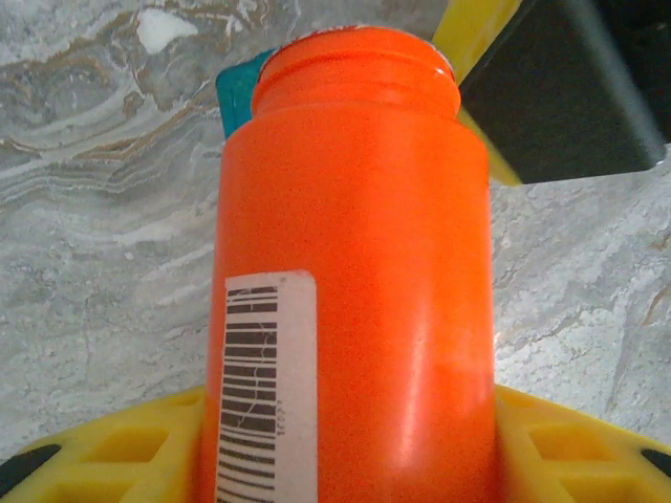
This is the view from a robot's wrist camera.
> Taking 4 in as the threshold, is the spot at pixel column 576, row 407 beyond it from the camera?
yes
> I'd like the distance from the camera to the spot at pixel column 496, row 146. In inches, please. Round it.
5 in
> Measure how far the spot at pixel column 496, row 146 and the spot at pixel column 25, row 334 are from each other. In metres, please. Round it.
0.15 m
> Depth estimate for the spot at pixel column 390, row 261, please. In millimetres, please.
56 mm
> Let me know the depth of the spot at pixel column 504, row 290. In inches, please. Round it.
7 in
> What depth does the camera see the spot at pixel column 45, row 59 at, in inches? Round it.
6 in
